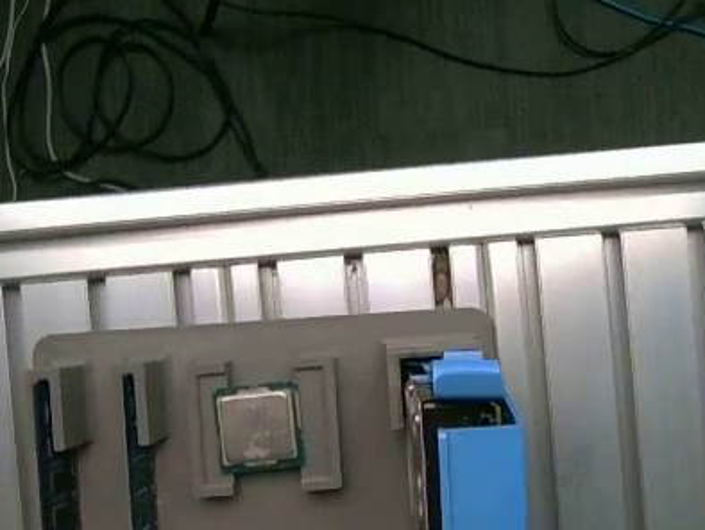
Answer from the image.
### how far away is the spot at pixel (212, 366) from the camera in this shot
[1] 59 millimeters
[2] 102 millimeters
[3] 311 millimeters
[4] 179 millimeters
3

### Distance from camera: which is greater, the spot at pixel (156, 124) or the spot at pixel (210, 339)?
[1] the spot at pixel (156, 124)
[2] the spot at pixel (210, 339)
1

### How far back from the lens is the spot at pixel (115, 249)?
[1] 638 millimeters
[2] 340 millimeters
2

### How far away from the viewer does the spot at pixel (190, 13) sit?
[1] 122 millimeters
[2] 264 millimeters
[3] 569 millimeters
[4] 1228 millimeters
4

